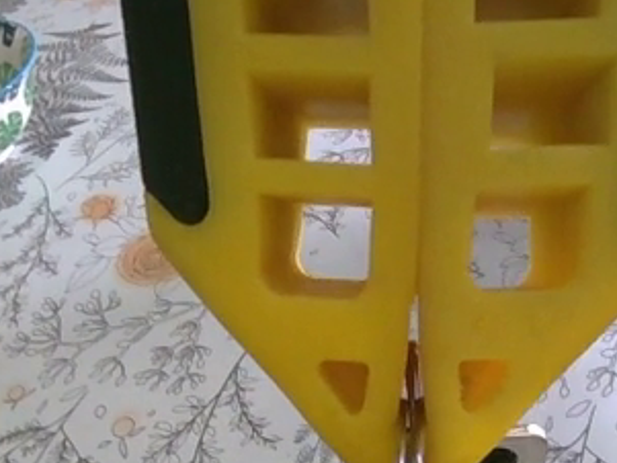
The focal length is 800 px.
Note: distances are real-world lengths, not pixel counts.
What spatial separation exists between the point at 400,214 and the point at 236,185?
15mm

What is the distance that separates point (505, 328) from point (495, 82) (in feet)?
0.076

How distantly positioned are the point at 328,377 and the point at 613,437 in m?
0.234

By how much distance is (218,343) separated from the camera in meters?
0.344

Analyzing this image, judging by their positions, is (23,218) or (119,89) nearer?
(23,218)

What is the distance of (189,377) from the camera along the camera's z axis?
1.090ft

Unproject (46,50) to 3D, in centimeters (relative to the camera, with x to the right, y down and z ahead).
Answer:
(-18.1, -12.6, 56.8)

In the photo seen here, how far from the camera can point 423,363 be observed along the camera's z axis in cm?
7.7

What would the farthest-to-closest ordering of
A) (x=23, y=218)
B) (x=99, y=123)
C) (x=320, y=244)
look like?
(x=99, y=123) → (x=23, y=218) → (x=320, y=244)

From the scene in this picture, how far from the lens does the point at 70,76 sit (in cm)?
53.5

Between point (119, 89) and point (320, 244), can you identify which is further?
point (119, 89)

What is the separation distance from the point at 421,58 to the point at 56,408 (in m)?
0.300

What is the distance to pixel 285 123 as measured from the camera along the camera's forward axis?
8.0 centimetres

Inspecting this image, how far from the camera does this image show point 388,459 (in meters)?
0.081

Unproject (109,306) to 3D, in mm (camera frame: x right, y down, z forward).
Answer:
(-90, 34, 371)

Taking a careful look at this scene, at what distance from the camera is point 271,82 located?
0.073m

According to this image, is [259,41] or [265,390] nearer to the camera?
[259,41]

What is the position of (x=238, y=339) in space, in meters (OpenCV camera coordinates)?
(-0.007, 0.011, 0.079)

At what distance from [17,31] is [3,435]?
25.1 cm

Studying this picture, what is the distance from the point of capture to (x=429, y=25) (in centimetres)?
6.8

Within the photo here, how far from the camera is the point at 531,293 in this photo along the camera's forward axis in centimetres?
7.4

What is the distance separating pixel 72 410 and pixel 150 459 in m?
0.045

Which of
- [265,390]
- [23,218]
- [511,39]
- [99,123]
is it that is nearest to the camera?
[511,39]
